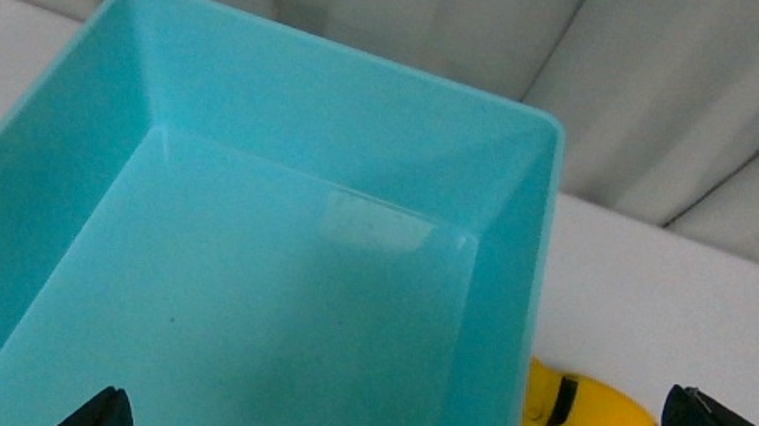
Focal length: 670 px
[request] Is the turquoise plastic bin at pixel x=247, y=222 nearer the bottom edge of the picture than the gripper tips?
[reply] No.
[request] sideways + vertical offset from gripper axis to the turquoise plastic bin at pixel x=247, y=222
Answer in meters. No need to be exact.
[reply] 0.06 m left, 0.12 m down.
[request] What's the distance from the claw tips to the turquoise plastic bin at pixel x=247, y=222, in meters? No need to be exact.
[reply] About 0.31 m.
